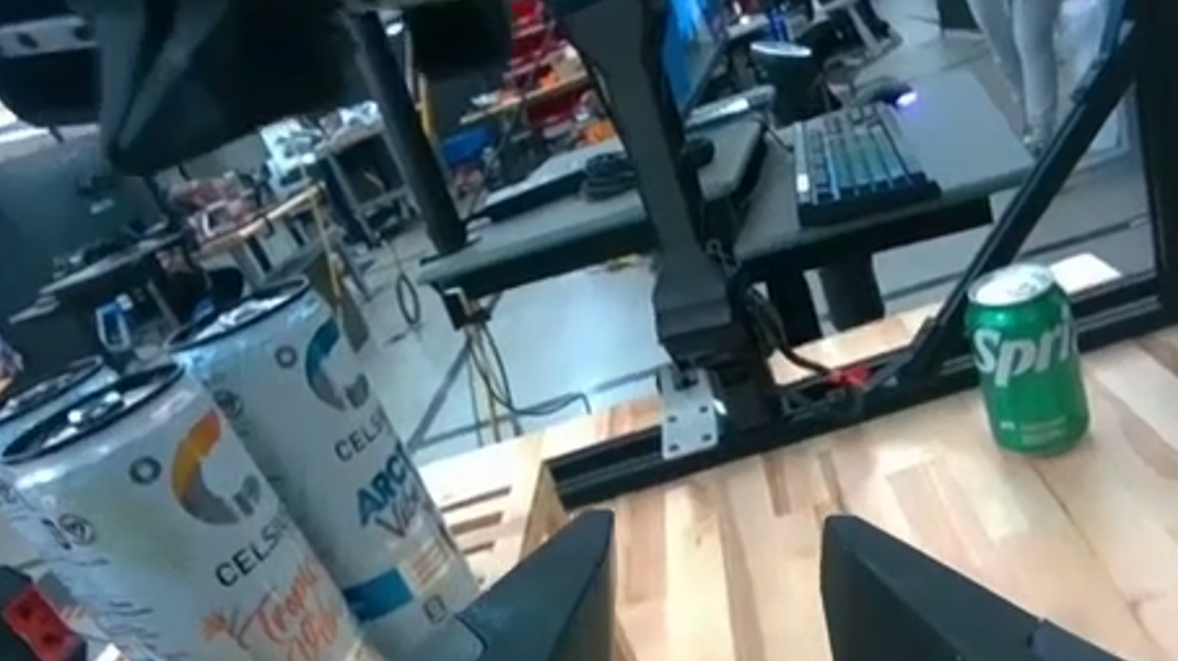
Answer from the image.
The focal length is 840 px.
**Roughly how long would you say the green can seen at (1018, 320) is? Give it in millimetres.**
130 mm.

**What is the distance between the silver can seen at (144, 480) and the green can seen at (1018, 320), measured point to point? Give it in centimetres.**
49.9 cm.

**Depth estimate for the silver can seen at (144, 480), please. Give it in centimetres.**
23.3 cm.

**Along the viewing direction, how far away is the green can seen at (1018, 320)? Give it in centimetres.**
54.4 cm.

